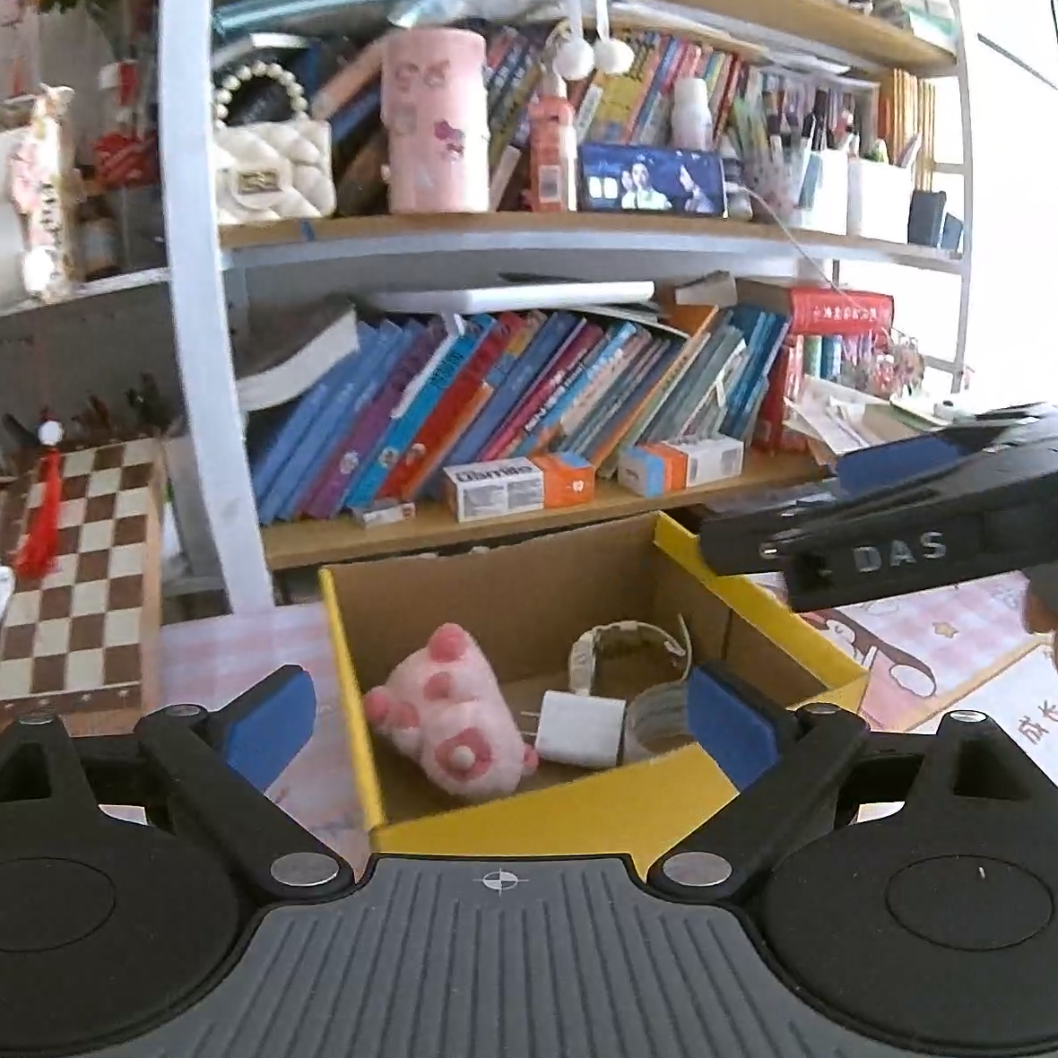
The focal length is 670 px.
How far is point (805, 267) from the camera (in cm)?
97.3
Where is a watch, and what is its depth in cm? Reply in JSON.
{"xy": [623, 655], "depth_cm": 47.2}
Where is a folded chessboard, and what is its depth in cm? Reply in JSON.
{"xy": [72, 584], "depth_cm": 43.6}
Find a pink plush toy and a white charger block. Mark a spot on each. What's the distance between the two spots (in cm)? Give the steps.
Pink plush toy: at (448, 723), depth ~ 35.5 cm
White charger block: at (583, 732), depth ~ 38.3 cm
Gap in the image plane ~ 7.9 cm
Depth gap = 38.3 - 35.5 = 2.8 cm
Total distance = sqrt(gap in the image plane**2 + depth gap**2) = sqrt(7.9**2 + 2.8**2) = 8.4 cm
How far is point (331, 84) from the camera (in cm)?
48.6
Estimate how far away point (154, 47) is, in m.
0.420
